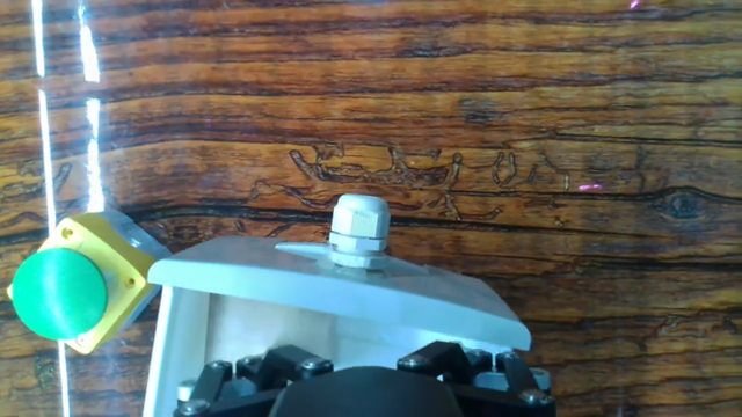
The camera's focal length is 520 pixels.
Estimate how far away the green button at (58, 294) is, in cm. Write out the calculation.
True size ≈ 5.6 cm
Edge pixels: (13, 294), (106, 294)
Size in the image = 106 - 13 = 93 px
Distance = focal length × true size / size in the image = 520 × 5.6 / 93 = 31.3 cm
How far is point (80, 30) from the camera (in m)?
0.405
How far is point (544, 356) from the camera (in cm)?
41.8
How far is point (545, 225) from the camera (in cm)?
40.9
